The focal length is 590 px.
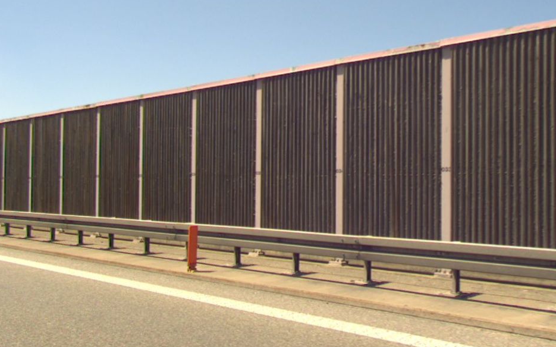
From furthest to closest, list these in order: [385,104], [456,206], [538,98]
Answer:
[385,104], [456,206], [538,98]

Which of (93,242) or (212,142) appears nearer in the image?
(212,142)

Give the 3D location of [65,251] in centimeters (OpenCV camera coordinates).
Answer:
(-429, 155, 1255)

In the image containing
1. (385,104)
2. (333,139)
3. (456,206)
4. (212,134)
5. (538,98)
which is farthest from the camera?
(212,134)

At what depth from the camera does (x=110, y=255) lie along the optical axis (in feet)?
38.2

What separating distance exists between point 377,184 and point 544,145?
107 inches

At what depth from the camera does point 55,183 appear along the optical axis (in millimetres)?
17033

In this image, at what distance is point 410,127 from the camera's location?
8694 mm

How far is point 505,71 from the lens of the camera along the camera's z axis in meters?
7.69

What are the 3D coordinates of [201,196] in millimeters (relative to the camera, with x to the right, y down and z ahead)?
(-1524, 460, 12316)

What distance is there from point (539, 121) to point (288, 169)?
4.55m

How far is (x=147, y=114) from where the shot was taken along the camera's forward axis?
1380 centimetres

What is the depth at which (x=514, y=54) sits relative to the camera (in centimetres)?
756

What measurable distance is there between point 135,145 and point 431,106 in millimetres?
7973

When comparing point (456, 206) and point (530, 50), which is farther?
point (456, 206)

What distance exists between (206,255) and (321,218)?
2630 mm

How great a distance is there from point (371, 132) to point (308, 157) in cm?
142

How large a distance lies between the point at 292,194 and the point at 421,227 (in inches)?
104

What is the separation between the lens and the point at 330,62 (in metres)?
9.86

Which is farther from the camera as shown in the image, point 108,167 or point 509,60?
point 108,167

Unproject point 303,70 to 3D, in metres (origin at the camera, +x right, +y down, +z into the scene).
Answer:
(0.46, -1.76, 10.37)

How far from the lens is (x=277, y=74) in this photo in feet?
35.2

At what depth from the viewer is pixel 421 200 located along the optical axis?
8659mm
